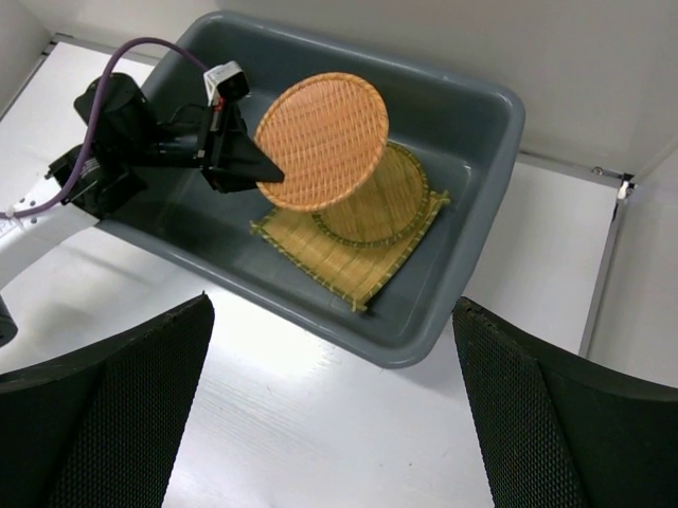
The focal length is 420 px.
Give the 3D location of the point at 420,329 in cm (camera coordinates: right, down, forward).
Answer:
(7.6, 8.4, 44.5)

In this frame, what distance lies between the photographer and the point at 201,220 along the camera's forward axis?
0.673 m

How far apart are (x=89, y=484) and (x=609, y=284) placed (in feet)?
2.084

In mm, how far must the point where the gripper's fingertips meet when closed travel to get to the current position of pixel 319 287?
462

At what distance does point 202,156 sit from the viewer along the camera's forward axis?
0.478 meters

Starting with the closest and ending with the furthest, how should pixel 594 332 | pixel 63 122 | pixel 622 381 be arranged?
1. pixel 622 381
2. pixel 594 332
3. pixel 63 122

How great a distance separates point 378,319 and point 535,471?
1.655 ft

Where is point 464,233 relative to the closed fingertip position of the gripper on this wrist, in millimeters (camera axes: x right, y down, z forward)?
(136, -39, 318)

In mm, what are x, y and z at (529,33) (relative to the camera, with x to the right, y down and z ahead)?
(204, -246, 465)

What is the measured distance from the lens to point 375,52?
1.829 feet

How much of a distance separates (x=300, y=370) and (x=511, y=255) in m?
0.342

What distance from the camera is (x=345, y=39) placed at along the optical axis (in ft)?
1.921

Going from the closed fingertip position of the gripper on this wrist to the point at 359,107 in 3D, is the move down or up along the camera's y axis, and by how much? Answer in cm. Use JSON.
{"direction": "up", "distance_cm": 18.7}

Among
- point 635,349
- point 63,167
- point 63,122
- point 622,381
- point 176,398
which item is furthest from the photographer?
point 63,122

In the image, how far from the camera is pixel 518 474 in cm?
9.1

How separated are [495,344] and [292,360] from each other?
51.0 cm

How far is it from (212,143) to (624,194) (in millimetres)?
584

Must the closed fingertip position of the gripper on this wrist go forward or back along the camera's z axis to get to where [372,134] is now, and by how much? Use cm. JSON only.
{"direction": "forward", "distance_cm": 32.2}

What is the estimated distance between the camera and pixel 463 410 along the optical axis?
53.5 cm

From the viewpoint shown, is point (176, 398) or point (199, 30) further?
point (199, 30)

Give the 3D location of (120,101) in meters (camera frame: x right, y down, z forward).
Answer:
(-0.252, -0.166, 0.454)

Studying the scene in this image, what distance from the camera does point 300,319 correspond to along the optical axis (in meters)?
0.457

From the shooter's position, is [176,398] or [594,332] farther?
[594,332]

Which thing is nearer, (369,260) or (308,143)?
(308,143)

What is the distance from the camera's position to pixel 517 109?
0.508 m

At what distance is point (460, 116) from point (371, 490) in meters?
0.505

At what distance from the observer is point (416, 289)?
1.941 feet
